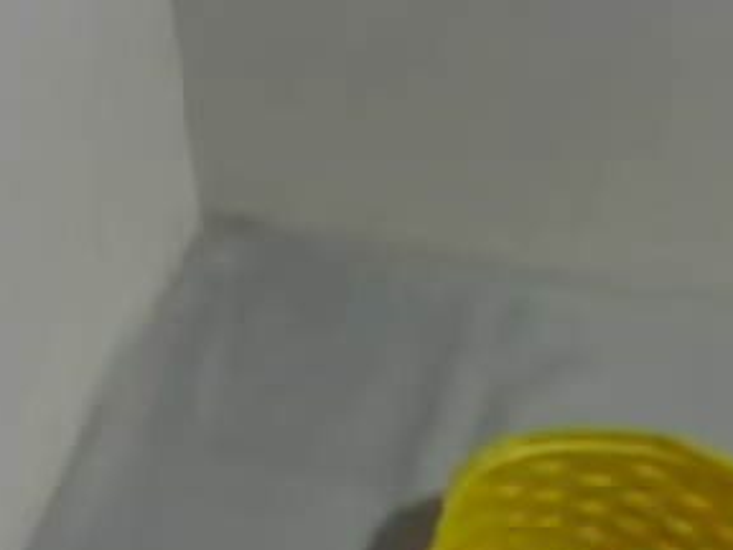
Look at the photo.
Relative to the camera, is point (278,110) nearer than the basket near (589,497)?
No.

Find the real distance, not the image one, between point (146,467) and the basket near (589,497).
0.287m.

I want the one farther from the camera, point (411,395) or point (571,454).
Point (411,395).

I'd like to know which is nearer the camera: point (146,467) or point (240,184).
Point (146,467).

